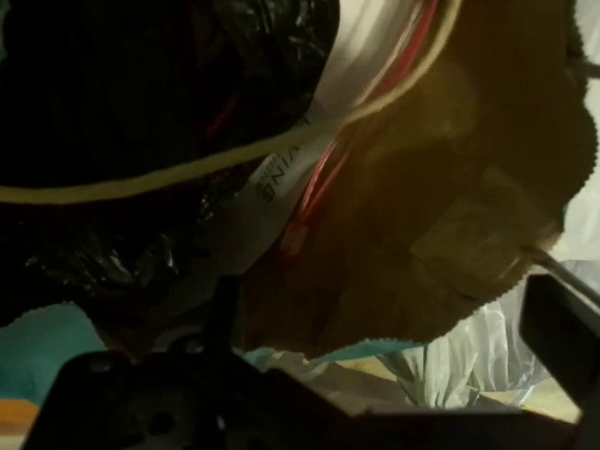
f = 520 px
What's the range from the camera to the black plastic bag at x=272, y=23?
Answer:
6.5 inches.
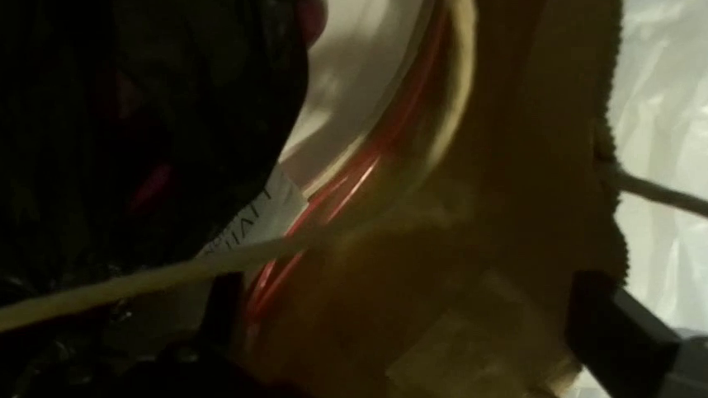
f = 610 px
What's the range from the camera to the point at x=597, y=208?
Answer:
6.4 inches.
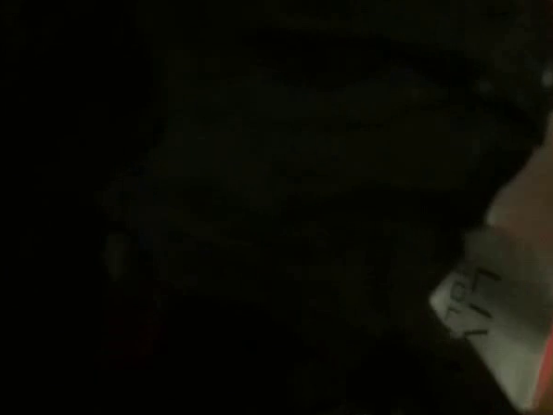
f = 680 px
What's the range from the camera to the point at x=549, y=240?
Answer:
5.9 inches.
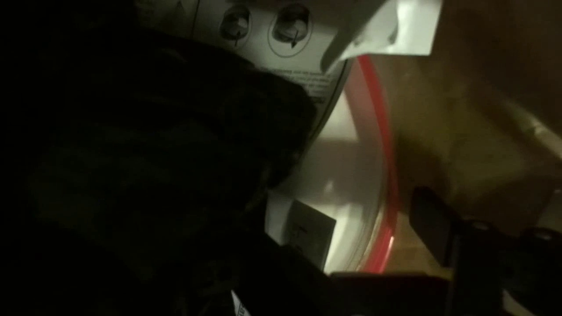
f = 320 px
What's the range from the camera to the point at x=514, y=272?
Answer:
4.5 inches.
